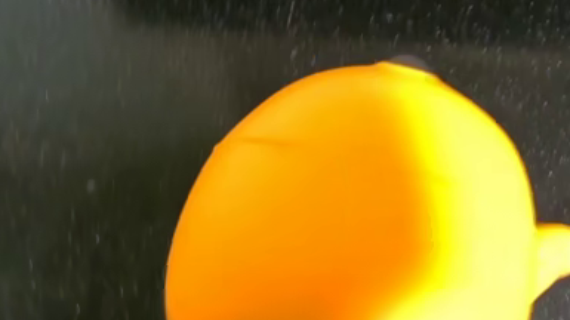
What's the distance between pixel (18, 165) and pixel (132, 116)?
A: 6 cm
B: 3 cm
Answer: A: 6 cm
Which of pixel (535, 151) or pixel (18, 165) is the shorter distance from the camera?
A: pixel (535, 151)
B: pixel (18, 165)
Answer: A: pixel (535, 151)
depth from camera for pixel (394, 17)
A: 22 cm
B: 43 cm
C: 11 cm
Answer: A: 22 cm
